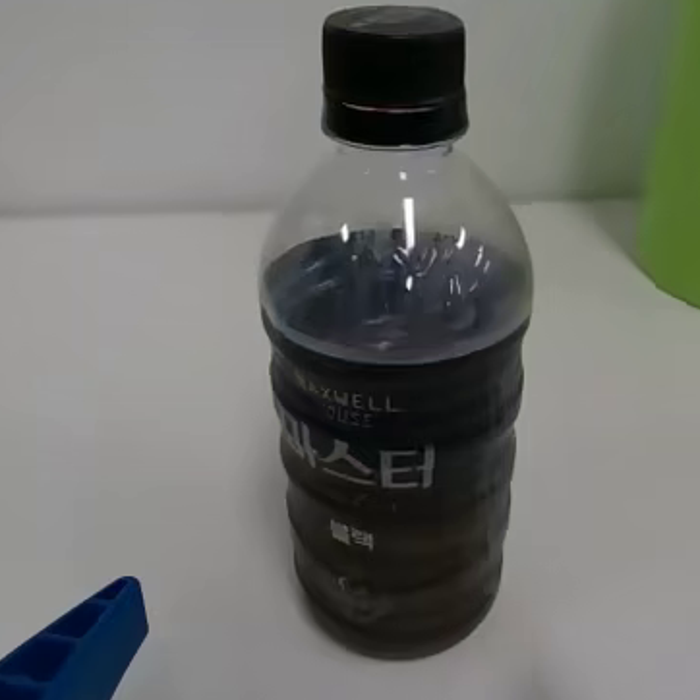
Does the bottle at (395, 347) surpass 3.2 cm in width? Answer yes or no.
yes
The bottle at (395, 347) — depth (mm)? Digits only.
167
